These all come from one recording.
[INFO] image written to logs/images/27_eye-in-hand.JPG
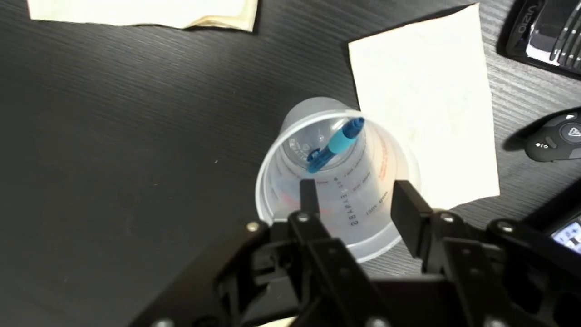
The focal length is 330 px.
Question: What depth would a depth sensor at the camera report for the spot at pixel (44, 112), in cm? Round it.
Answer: 27

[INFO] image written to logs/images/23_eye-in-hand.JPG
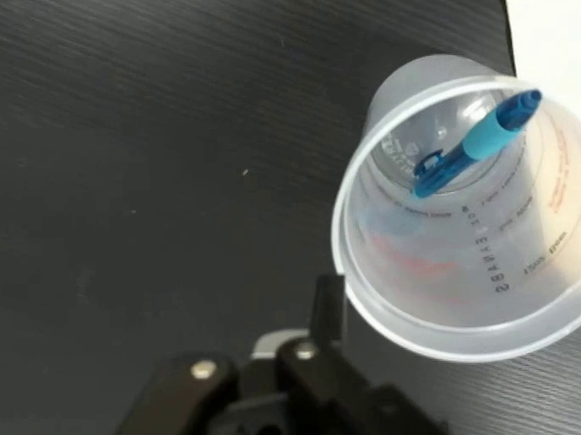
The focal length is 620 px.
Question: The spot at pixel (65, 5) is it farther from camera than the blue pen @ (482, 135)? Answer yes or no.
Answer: yes

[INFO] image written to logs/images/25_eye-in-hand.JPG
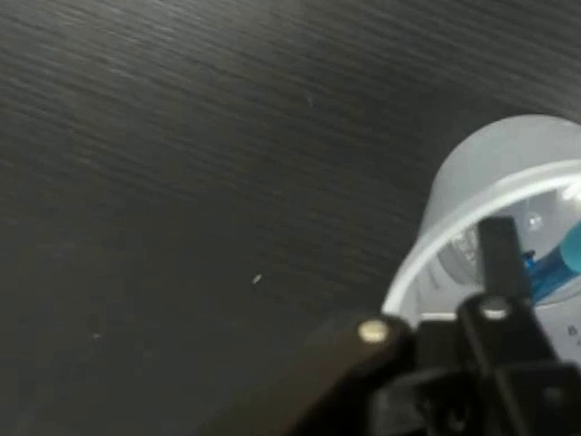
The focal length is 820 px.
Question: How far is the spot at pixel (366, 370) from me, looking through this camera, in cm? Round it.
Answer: 11

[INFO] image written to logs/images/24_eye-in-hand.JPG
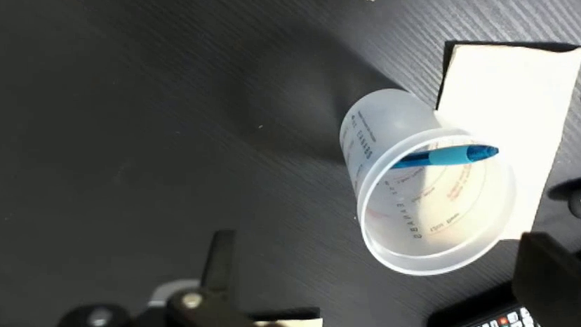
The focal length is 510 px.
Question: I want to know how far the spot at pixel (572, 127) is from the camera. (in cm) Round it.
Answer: 41

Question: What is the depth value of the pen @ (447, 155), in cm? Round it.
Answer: 30

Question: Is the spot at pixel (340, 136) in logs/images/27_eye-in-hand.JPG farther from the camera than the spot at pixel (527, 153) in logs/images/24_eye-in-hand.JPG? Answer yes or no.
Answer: no

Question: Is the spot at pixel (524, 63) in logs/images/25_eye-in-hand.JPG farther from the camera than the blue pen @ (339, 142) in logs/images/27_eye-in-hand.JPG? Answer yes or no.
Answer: yes

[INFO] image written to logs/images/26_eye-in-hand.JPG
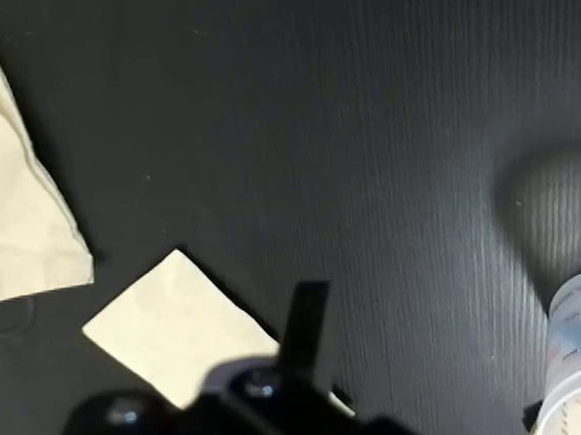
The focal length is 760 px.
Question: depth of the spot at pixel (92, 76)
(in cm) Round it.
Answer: 46

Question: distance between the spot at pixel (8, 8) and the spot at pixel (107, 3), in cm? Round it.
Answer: 6

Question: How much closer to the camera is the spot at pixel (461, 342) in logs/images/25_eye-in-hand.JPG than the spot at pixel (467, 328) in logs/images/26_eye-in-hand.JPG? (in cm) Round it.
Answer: 36

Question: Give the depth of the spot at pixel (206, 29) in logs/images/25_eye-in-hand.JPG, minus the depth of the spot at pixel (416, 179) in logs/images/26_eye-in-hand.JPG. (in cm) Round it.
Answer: -18

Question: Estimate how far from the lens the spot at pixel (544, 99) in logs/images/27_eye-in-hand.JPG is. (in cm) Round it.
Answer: 28

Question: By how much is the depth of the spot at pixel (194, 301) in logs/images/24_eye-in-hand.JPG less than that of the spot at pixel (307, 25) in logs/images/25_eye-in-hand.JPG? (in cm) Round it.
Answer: 14

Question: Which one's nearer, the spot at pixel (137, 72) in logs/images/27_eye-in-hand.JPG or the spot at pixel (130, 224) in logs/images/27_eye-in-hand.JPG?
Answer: spot at pixel (137, 72) in logs/images/27_eye-in-hand.JPG

